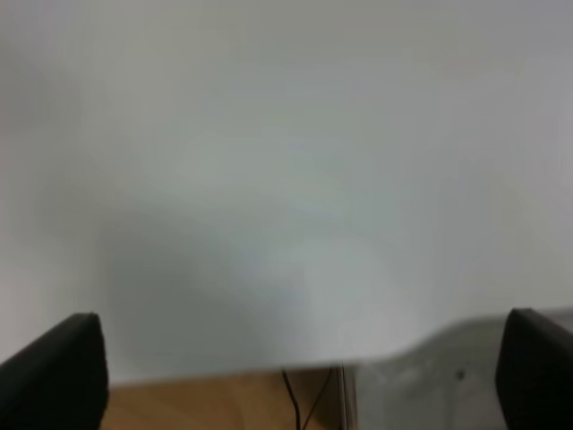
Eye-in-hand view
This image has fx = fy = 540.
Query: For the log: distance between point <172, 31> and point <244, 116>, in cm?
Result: ~4.7 centimetres
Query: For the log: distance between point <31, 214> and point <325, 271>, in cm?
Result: ~14.5 centimetres
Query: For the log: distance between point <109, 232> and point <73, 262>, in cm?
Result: ~2.4 centimetres
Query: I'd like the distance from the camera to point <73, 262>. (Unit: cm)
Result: Approximately 26.8 centimetres.
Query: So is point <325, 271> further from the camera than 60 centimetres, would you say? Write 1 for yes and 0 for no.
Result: 0
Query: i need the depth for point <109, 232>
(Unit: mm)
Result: Close to 264 millimetres.
